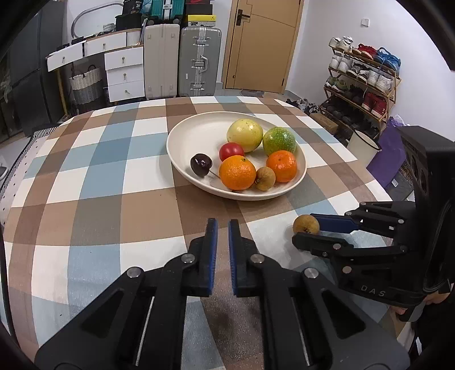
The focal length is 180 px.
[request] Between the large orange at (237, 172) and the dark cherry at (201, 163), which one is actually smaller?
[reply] dark cherry
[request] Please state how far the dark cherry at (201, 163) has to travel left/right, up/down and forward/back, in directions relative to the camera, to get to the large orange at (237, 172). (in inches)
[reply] right by 2, down by 0 and back by 1
